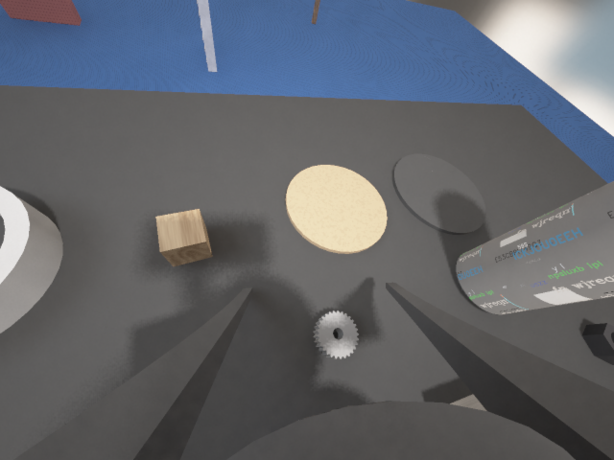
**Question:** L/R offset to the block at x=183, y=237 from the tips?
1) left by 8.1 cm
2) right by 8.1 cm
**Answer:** 1)

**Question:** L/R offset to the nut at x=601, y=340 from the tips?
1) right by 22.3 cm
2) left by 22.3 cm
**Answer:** 1)

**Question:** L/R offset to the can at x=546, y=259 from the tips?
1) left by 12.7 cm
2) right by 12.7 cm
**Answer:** 2)

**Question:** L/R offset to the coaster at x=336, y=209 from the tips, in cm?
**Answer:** Right by 1.8 cm.

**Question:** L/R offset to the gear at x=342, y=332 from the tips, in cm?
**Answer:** Right by 1.4 cm.

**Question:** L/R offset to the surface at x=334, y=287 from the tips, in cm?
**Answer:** Right by 1.2 cm.

